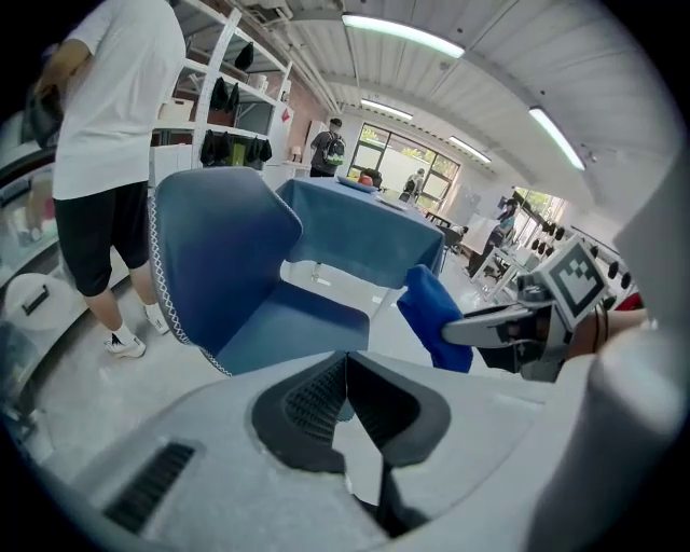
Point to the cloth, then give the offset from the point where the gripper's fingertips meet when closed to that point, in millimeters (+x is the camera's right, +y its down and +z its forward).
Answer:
(436, 319), offset (101, 3, 67)

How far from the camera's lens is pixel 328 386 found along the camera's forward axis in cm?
8.3

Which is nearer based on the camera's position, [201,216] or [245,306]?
[201,216]

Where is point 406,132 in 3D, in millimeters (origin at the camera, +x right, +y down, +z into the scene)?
(1994, -4599, 4109)

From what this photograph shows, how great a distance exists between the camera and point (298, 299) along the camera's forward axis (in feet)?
1.874

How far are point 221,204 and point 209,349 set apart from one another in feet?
1.093

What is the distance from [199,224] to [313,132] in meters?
4.717

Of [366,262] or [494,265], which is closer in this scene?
[366,262]

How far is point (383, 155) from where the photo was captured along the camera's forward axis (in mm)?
4710

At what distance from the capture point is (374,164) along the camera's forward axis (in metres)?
4.901

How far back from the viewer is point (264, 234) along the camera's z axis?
42.8 cm

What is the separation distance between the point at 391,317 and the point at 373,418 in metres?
1.282

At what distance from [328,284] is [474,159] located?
665.0cm

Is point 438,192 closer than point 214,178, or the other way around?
point 214,178

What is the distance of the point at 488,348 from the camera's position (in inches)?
6.06

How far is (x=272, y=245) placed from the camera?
1.551ft

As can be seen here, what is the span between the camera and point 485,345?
0.134 m

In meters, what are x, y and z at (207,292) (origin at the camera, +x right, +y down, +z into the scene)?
(-0.287, 0.041, 0.277)
